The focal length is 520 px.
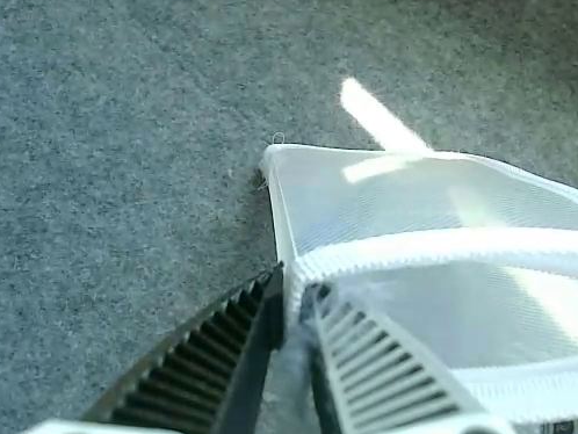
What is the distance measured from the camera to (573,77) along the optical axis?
369 millimetres

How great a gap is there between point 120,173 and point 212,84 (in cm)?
8.1

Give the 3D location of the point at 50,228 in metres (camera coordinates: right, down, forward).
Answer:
(-0.125, 0.006, 0.280)

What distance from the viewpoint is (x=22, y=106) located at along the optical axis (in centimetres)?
30.3

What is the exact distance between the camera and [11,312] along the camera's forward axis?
26.3 cm

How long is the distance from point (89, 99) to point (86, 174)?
0.049 metres

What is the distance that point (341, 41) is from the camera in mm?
352

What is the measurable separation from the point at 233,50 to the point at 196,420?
0.288m

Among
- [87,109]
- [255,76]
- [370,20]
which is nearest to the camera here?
[87,109]

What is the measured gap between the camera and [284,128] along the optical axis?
32.2 centimetres

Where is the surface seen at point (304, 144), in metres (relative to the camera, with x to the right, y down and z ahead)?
(0.010, -0.044, 0.319)

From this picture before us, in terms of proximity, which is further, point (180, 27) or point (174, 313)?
point (180, 27)

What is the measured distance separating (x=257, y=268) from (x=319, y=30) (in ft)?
0.565

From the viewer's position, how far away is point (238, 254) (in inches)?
11.39

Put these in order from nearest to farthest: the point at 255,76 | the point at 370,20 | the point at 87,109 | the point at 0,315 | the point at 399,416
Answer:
the point at 399,416, the point at 0,315, the point at 87,109, the point at 255,76, the point at 370,20

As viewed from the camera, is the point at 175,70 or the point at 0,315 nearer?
the point at 0,315

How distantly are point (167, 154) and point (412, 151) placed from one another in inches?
5.92

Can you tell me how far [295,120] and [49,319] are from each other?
176 millimetres

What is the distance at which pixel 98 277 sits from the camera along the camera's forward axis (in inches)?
10.81

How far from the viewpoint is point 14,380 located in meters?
0.253

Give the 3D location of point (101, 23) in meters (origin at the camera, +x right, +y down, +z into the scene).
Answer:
(-0.117, -0.121, 0.329)

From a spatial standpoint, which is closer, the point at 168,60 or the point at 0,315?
the point at 0,315

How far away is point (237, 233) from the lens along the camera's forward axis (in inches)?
11.54
